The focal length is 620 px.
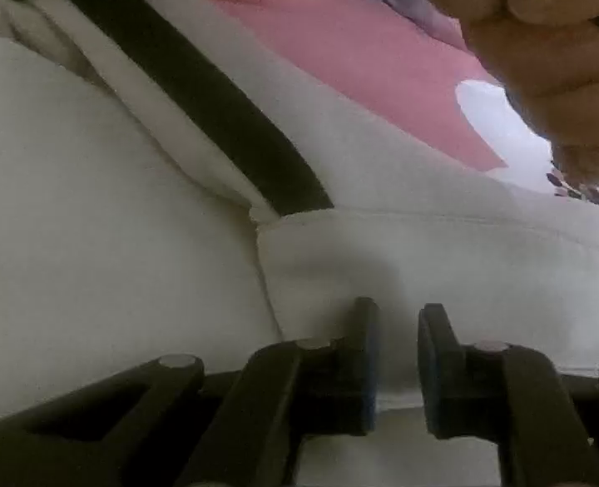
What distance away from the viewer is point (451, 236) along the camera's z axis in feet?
0.555

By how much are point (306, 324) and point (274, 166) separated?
0.044 metres

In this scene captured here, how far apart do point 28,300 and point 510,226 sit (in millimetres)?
137

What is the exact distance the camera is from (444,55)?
1.194 ft

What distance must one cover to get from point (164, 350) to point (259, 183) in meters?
0.058

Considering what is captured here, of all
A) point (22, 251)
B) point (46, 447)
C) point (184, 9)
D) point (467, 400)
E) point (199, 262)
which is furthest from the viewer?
point (184, 9)

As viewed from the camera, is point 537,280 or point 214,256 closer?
point 214,256

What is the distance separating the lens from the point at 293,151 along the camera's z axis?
0.558 ft

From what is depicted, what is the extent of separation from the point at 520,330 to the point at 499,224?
0.034 meters

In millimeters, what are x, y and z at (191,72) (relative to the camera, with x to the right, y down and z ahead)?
(-31, -46, 166)

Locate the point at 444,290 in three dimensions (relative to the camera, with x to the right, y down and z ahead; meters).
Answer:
(0.038, 0.013, 0.160)

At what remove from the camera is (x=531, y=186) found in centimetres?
29.7

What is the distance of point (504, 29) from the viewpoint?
0.130 m

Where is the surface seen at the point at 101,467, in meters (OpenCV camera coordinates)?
(-0.024, 0.027, 0.069)

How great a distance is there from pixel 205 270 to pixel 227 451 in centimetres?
7.5

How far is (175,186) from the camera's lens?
16.2 cm

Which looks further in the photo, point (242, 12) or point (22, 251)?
point (242, 12)

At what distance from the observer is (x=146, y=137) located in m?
0.169

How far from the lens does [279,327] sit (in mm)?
150

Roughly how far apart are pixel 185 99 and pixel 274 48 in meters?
0.118

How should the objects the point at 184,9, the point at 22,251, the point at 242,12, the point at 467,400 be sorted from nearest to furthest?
1. the point at 467,400
2. the point at 22,251
3. the point at 184,9
4. the point at 242,12

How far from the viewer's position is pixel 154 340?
0.404 ft
